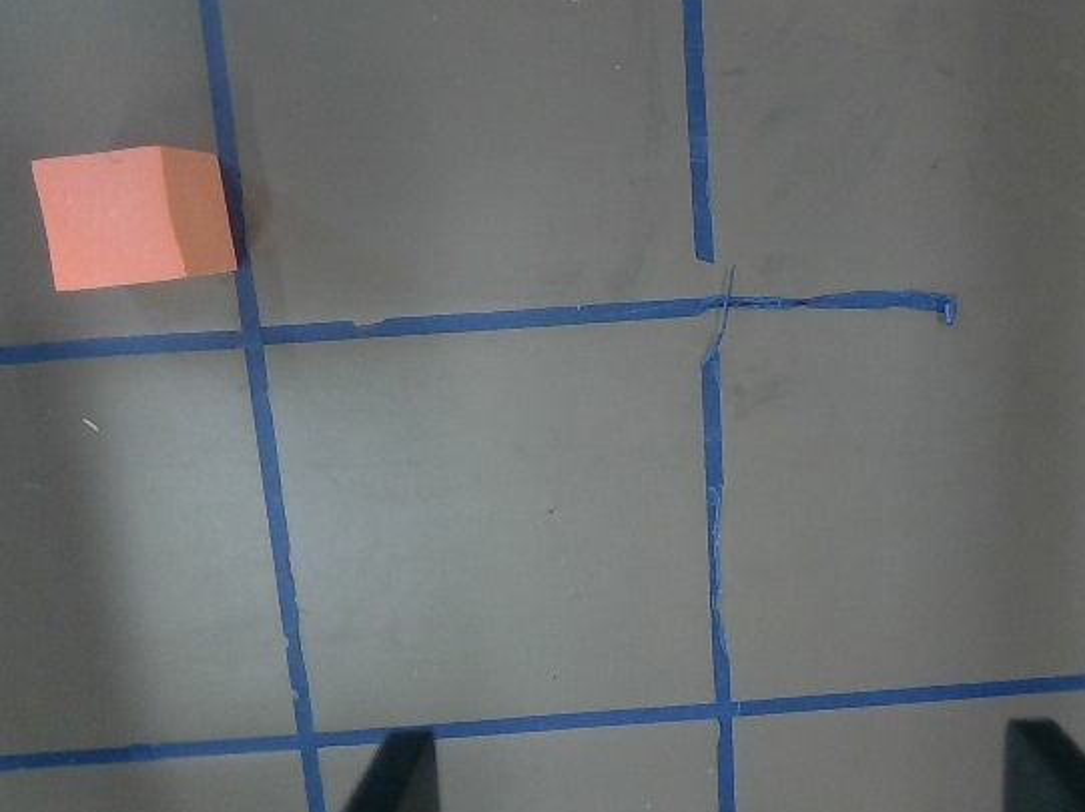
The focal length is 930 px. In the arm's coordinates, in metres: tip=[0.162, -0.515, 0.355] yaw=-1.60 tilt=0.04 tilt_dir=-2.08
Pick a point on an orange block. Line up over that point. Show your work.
Orange block: at (135, 217)
Going straight down, the gripper lands at: (647, 438)
Offset right in the picture: about -0.232 m
Offset up in the picture: about 0.119 m
Picture right, in the arm's axes = (cos(yaw), sin(yaw)) = (cos(-1.60), sin(-1.60)) = (-0.029, -1.000)
Picture up, in the arm's axes = (-sin(yaw), cos(yaw)) = (1.000, -0.029)
Move = offset right * picture right + offset up * picture up = -0.232 * (-0.029, -1.000) + 0.119 * (1.000, -0.029) = (0.126, 0.229) m
Goal = tip + move = (0.162, -0.515) + (0.126, 0.229) = (0.288, -0.286) m
Distance to move = sqrt(0.126^2 + 0.229^2) = 0.261 m
Lined up before the move (within 0.02 m)? 0.261 >= 0.02, so no
